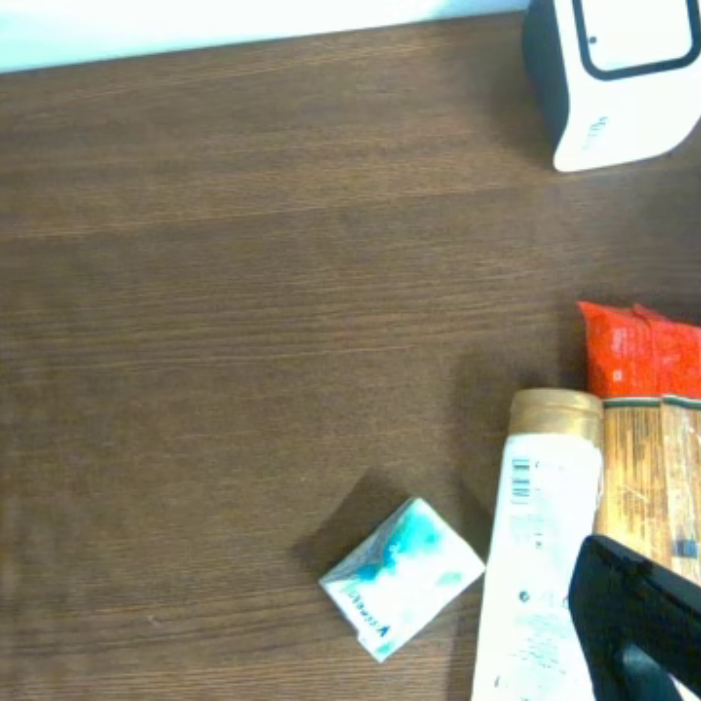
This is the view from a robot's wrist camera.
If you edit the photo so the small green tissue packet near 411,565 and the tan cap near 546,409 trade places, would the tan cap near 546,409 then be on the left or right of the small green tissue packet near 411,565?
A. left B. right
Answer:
A
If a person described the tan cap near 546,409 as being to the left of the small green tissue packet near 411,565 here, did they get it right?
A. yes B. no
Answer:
B
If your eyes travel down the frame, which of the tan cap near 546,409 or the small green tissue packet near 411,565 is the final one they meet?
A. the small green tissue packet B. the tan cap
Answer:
A
